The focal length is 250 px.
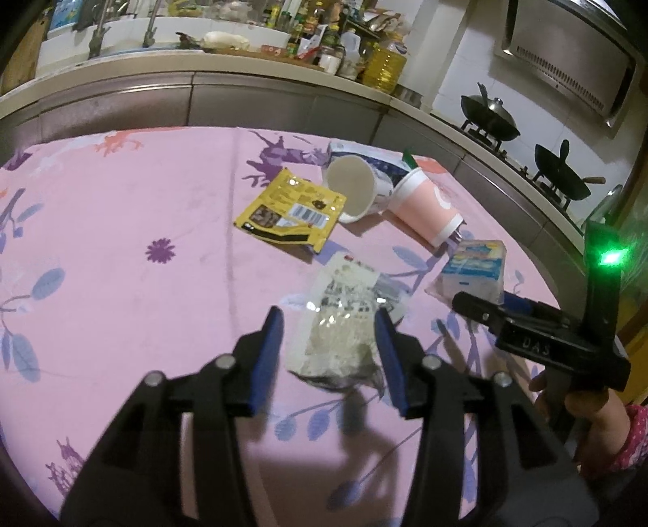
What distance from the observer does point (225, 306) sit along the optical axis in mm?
155

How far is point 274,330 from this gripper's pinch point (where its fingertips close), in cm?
3.5

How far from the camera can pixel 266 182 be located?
27.2 cm

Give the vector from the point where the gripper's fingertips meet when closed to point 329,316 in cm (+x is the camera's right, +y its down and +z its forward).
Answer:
(0.1, 0.7, 4.3)

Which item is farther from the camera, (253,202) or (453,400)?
(253,202)

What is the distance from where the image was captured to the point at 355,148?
310 mm

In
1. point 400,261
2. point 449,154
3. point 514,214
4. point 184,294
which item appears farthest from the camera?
point 449,154

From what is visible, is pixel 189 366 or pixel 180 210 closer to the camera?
pixel 189 366

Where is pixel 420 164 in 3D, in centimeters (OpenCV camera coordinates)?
(22.6, -22.5, 55.2)

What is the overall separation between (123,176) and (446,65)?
154.1cm

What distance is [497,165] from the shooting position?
2.122 ft

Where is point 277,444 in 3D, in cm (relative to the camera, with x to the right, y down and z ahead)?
(-2.9, 10.5, 10.9)

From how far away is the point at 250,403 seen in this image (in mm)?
65

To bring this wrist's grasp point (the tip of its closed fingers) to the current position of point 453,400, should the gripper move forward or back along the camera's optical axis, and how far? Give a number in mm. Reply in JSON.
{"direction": "back", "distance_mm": 71}

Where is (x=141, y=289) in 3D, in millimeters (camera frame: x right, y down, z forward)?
(-129, 23, 137)

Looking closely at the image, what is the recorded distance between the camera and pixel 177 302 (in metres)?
0.143

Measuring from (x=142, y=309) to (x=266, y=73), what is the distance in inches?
24.09

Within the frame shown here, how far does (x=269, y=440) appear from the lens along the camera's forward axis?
0.109 metres

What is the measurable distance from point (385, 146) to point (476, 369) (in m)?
0.946

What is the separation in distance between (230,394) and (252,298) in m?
0.104

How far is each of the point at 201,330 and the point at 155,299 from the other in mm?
41

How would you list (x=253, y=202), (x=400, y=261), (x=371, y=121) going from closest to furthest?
(x=253, y=202), (x=400, y=261), (x=371, y=121)

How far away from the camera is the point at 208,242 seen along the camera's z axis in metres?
0.186

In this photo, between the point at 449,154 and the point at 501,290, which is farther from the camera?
the point at 449,154

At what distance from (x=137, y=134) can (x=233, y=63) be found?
0.971ft

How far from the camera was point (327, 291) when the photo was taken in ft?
0.620

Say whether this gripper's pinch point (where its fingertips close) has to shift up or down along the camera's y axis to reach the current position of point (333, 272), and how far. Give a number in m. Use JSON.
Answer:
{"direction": "up", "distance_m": 0.022}
